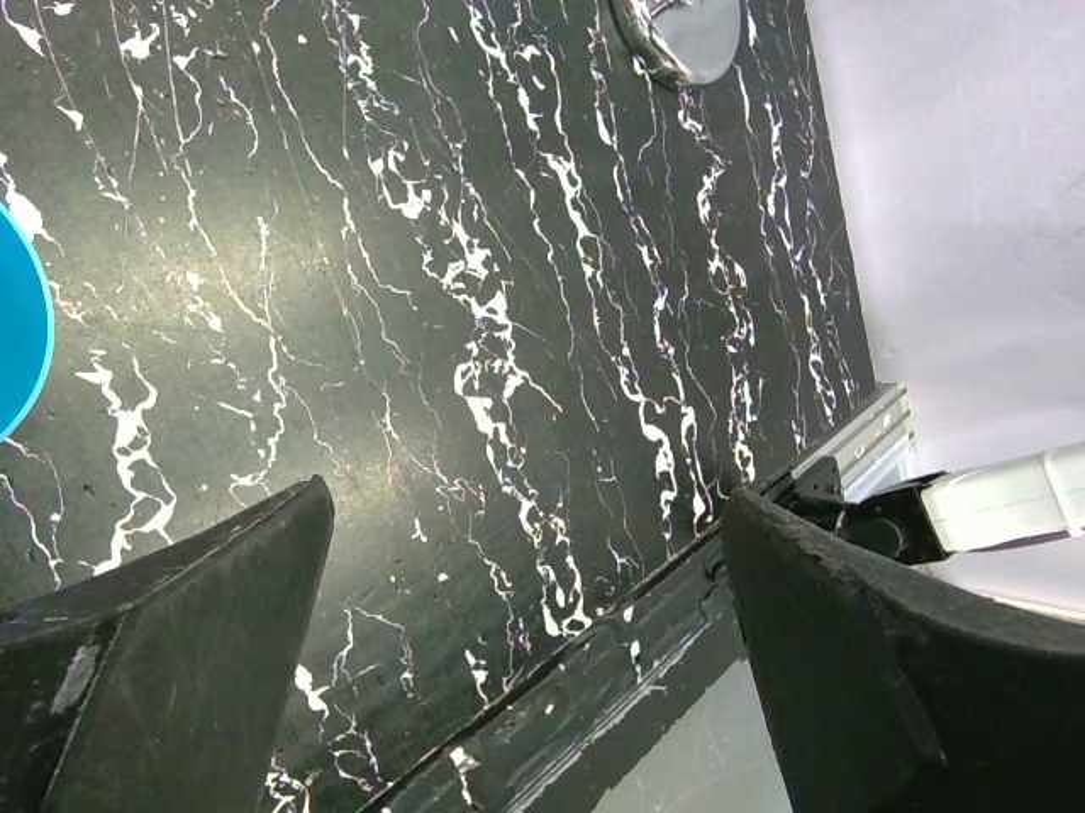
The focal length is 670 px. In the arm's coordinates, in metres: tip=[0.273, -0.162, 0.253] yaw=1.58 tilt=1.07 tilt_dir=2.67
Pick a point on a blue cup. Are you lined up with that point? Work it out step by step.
Blue cup: at (27, 326)
Spot straight below the gripper: (223, 454)
Offset right in the picture ≈ -0.080 m
Offset up in the picture ≈ 0.055 m
Picture right, in the arm's axes = (cos(yaw), sin(yaw)) = (cos(1.58), sin(1.58)) = (-0.009, 1.000)
Picture up, in the arm's axes = (-sin(yaw), cos(yaw)) = (-1.000, -0.009)
Move = offset right × picture right + offset up × picture up = -0.080 × (-0.009, 1.000) + 0.055 × (-1.000, -0.009) = (-0.054, -0.080) m
Target = tip + move = (0.273, -0.162) + (-0.054, -0.080) = (0.219, -0.242) m
Length of the move = √((-0.054)² + (-0.080)²) = 0.097 m
Lined up (within 0.02 m)? 0.097 ≥ 0.02, so no
